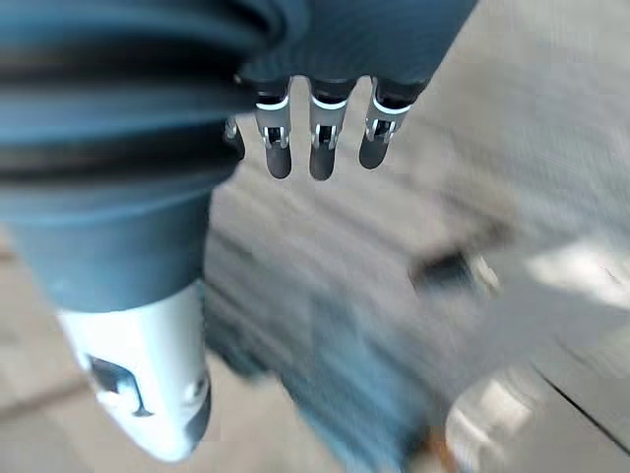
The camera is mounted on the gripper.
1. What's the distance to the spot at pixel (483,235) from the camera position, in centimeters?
43.5 centimeters
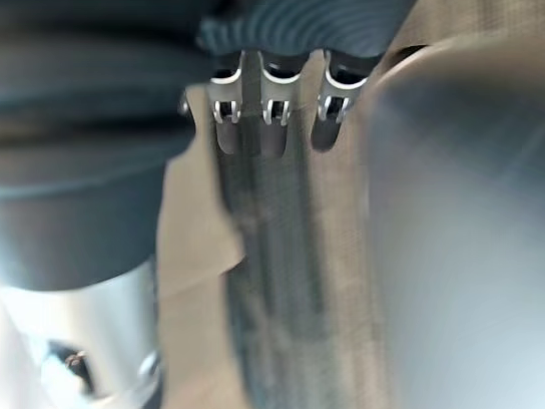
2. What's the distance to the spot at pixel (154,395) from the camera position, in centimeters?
7.3 centimeters
